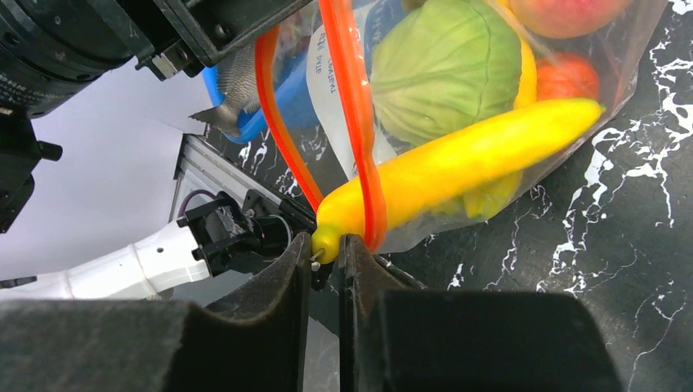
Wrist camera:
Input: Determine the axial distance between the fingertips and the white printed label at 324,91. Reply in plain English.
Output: Something like 122 mm.
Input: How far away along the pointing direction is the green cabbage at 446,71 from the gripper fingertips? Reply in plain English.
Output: That'd be 106 mm.
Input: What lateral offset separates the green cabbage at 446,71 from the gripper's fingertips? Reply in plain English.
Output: Probably 68 mm right.
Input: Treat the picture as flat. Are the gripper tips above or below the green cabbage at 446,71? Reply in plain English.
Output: In the picture, the gripper tips are below the green cabbage at 446,71.
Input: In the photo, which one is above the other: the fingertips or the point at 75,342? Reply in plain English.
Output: The fingertips appear above the point at 75,342 in the photo.
